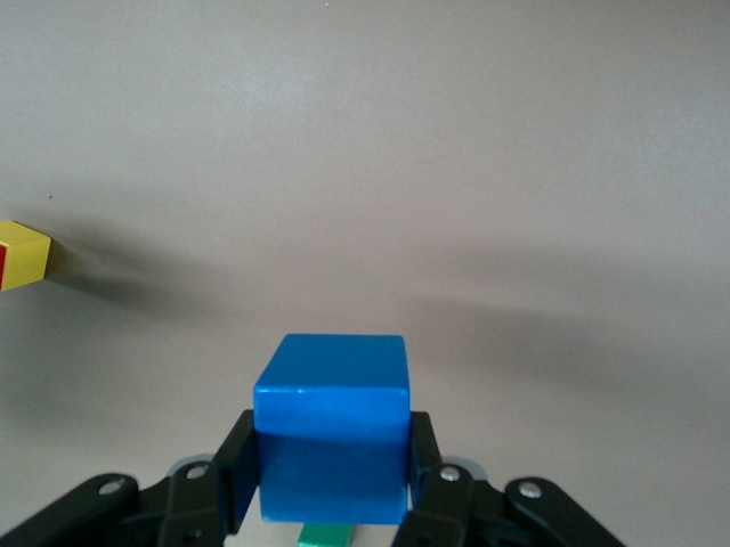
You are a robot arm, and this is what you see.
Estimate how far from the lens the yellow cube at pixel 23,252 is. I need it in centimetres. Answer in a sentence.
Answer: Along the camera's viewing axis, the yellow cube at pixel 23,252 is 42.7 cm out.
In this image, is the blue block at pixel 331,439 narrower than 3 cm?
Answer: No.
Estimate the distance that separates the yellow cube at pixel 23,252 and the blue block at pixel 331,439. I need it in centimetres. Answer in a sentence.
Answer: The real-world distance between the yellow cube at pixel 23,252 and the blue block at pixel 331,439 is approximately 44.5 cm.
